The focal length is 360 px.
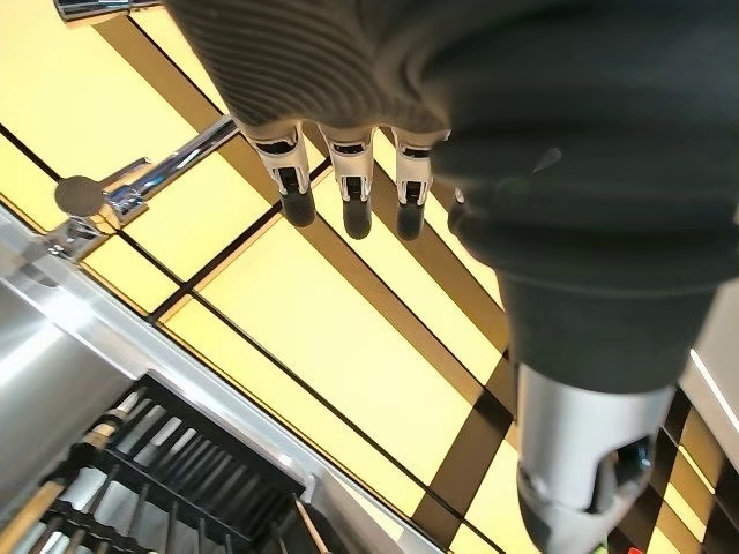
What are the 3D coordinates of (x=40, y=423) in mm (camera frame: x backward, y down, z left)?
(-415, 145, 388)

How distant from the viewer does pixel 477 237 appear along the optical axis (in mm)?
62

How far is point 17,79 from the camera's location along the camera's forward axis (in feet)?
2.067

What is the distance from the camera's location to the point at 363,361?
1038mm

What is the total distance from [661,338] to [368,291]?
0.980 metres

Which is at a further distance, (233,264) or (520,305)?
(233,264)

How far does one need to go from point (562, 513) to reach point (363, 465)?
106.1 cm

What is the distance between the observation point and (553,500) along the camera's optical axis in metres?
0.079

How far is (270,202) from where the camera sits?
0.869 meters

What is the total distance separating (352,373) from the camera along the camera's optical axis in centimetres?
102.1

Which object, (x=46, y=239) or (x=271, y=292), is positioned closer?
(x=46, y=239)

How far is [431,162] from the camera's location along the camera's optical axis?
0.065 metres

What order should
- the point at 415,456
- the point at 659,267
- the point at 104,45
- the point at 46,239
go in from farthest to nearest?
the point at 415,456
the point at 104,45
the point at 46,239
the point at 659,267

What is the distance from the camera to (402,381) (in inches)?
43.88

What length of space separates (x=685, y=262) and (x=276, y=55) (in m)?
0.073

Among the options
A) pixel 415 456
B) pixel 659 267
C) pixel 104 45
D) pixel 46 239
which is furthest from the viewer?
pixel 415 456

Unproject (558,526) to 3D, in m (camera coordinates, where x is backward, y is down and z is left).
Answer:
(-0.081, 0.051, -0.040)

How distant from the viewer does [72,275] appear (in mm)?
429

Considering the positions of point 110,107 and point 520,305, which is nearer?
point 520,305

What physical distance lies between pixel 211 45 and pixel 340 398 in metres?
0.993

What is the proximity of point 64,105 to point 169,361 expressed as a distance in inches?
22.58

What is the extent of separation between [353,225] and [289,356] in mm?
783

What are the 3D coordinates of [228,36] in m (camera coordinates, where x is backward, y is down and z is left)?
(-0.064, -0.046, 0.026)
